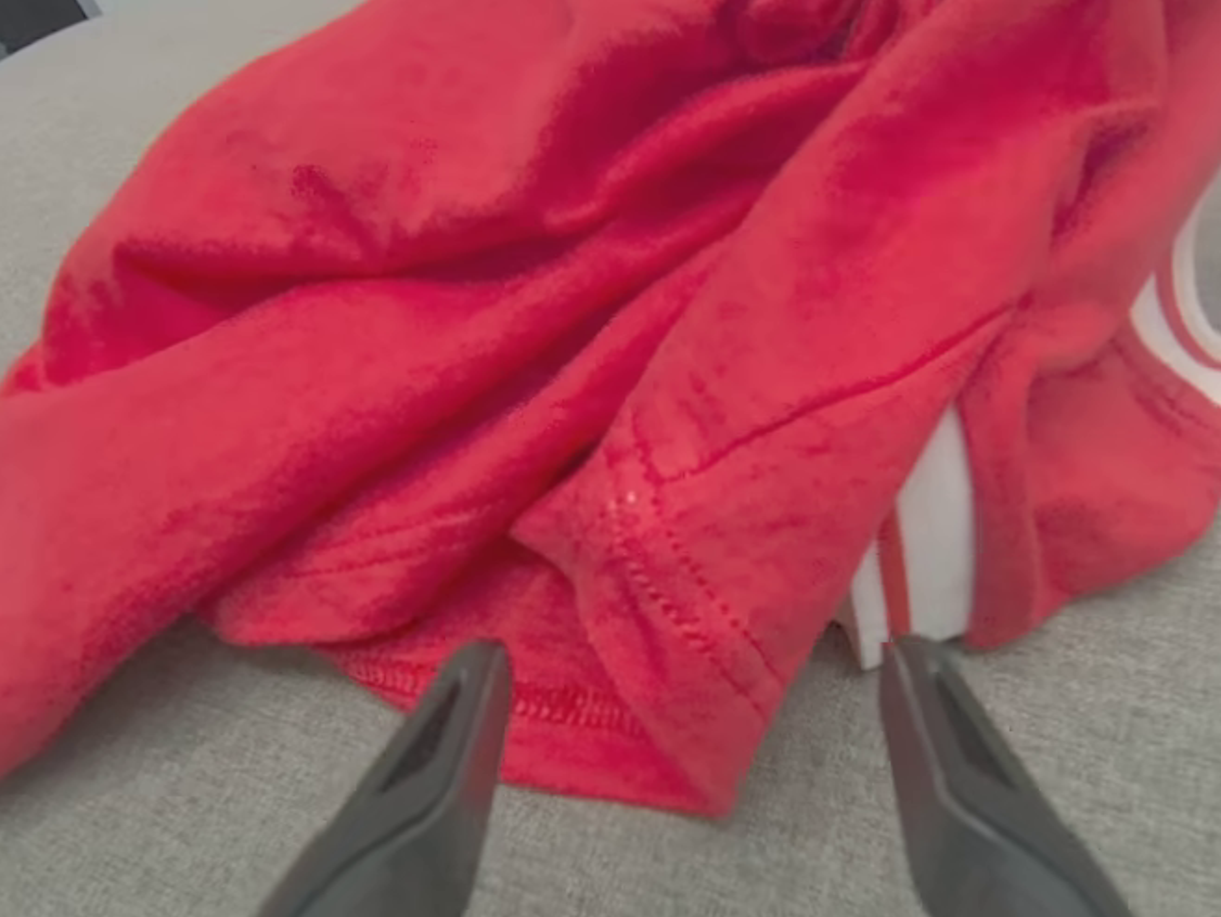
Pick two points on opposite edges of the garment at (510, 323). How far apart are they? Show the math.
Real size ≈ 22.0 cm
Opposite edges: (44, 319), (1218, 331)
Size in pixels = sqrt((1218 - 44)^2 + (331 - 319)^2) = 1174 px
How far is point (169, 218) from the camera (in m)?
0.160
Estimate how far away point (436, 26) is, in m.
0.146
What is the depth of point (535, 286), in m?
0.142
